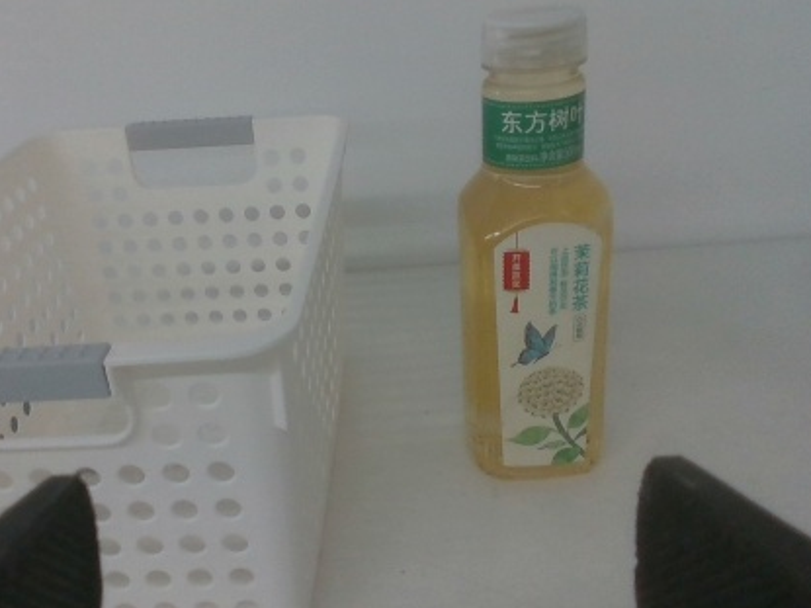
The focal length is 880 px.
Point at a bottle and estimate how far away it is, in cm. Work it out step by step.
Location: (532, 204)
Endpoints: (459, 245), (609, 239)
Span in pixels = √((609 - 459)² + (245 - 239)²) = 150 px
Real span ≈ 6.1 cm
Depth = focal length × real span / span in pixels = 880 × 6.1 / 150 = 35.8 cm
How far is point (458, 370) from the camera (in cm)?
50.1
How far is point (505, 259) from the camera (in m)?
0.358
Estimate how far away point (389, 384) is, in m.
0.494
